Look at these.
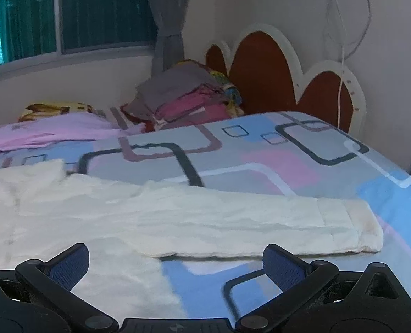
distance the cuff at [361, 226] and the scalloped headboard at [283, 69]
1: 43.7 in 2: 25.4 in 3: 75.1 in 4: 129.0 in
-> 1
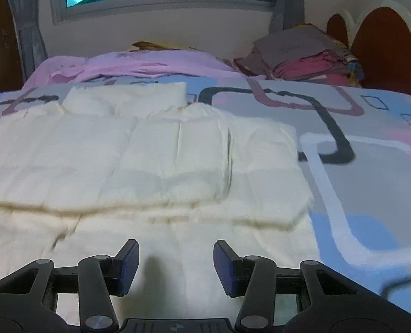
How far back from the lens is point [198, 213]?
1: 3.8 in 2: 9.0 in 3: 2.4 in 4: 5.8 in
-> 2
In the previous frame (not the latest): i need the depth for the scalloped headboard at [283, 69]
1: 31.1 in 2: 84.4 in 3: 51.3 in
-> 3
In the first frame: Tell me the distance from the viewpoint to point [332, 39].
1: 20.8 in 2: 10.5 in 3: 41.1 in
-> 3
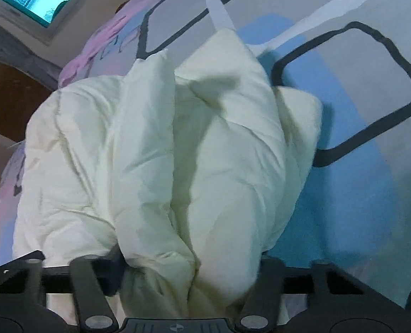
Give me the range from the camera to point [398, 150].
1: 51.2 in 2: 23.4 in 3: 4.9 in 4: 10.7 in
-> 3
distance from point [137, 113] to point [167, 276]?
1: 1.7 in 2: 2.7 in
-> 2
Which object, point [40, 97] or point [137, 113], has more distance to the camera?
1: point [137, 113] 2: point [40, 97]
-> 2
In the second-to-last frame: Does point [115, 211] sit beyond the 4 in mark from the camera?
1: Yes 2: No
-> 1
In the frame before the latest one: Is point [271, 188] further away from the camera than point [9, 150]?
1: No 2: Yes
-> 1
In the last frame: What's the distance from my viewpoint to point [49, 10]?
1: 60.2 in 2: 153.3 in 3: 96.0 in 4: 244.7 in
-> 1
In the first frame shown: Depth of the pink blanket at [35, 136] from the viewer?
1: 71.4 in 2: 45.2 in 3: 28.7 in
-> 3
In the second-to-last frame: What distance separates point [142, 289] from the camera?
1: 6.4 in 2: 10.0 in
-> 1
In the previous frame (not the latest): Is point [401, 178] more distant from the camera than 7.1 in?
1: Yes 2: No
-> 1
